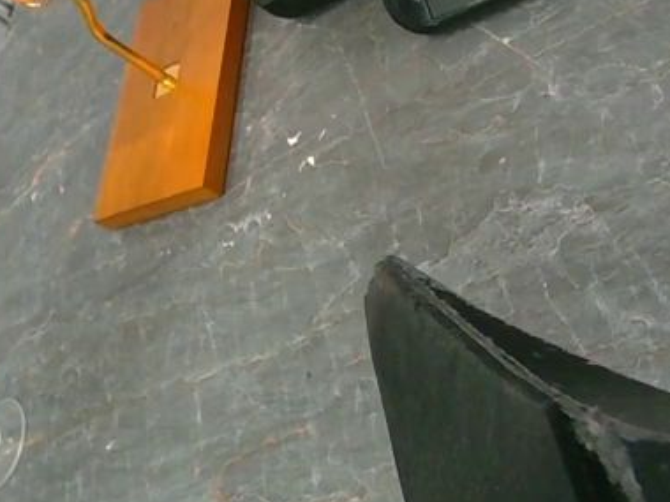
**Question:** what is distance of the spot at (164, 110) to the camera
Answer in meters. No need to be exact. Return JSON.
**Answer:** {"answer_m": 0.54}

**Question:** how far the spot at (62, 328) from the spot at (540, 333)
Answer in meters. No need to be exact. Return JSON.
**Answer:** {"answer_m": 0.36}

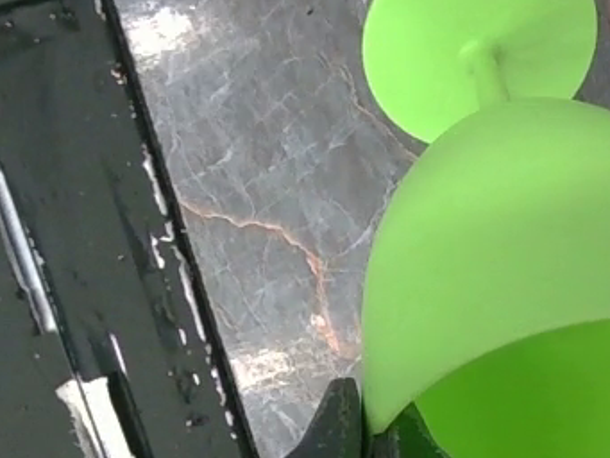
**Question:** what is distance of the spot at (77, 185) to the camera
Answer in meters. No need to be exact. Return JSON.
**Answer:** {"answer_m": 0.34}

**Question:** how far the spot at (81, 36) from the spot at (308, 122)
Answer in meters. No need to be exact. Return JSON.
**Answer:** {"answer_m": 0.10}

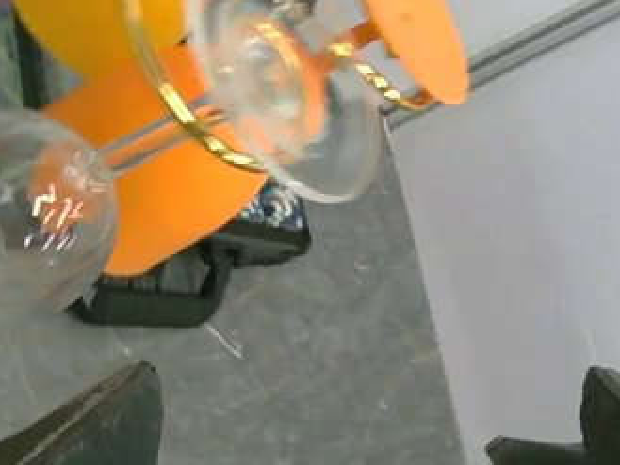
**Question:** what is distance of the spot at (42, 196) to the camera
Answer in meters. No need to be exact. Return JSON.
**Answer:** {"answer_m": 0.24}

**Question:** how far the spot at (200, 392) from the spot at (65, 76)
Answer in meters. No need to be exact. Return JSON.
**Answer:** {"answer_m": 0.25}

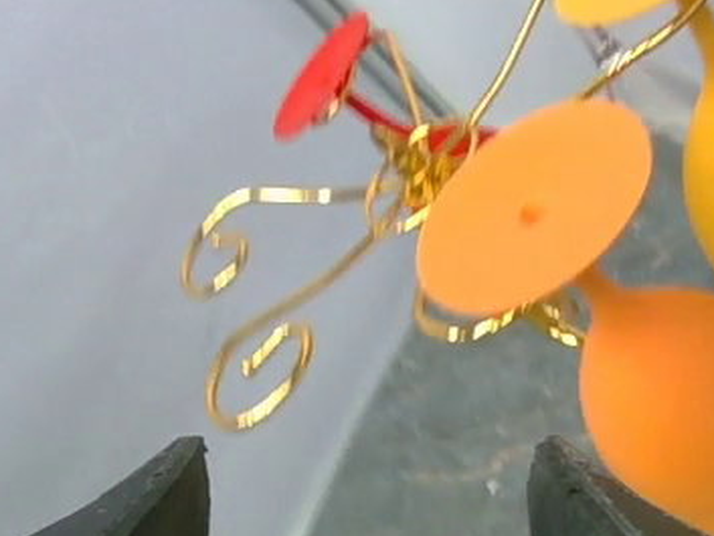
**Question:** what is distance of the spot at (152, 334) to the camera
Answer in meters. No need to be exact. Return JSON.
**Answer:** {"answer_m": 0.78}

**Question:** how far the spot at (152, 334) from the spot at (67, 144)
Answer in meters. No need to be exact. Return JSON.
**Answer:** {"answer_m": 0.18}

